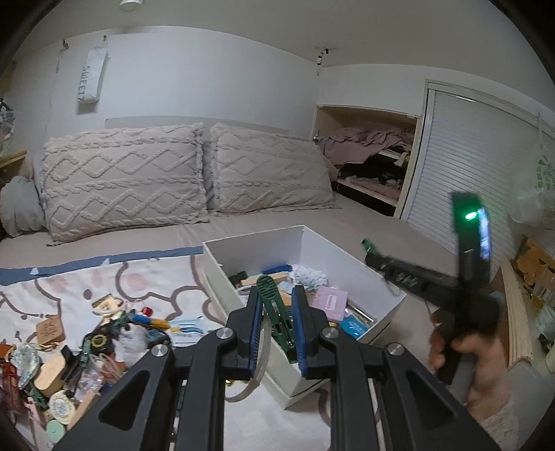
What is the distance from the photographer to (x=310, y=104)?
1.317 m

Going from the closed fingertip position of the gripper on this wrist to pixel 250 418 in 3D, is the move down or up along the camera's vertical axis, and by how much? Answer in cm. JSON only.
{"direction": "down", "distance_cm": 20.7}

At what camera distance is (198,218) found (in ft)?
2.525

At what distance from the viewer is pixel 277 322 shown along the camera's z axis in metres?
0.104

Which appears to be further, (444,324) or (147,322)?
(147,322)

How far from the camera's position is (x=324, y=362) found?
0.065 meters

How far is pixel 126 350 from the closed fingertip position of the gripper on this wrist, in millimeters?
249

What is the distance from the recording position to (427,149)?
0.820 meters

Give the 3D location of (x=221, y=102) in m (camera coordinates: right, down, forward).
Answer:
(-0.309, -0.781, 1.020)

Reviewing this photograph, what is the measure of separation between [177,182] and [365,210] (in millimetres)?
967

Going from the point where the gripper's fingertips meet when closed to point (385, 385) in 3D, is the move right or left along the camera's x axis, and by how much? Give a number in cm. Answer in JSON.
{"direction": "right", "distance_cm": 3.8}

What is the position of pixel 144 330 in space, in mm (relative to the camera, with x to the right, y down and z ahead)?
(-196, 138, 253)

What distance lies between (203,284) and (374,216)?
0.959 meters

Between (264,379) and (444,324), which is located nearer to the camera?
(444,324)

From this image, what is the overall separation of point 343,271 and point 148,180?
0.665m

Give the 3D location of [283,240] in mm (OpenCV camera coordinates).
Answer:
(20, 4, 513)

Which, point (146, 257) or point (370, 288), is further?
point (146, 257)

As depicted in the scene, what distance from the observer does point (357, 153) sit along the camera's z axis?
115.1 centimetres

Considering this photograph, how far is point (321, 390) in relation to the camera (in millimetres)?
262

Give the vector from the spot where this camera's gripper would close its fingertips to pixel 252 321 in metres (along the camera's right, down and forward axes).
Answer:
(-0.009, 0.000, -0.045)

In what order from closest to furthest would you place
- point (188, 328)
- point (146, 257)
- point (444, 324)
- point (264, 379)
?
point (444, 324) < point (264, 379) < point (188, 328) < point (146, 257)

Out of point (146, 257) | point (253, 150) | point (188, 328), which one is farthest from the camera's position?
point (253, 150)

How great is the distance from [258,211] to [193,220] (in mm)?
287

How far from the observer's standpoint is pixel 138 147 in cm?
57.8

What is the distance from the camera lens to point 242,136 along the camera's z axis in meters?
0.816

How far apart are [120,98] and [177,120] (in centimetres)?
36.8

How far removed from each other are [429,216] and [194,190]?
111.1 centimetres
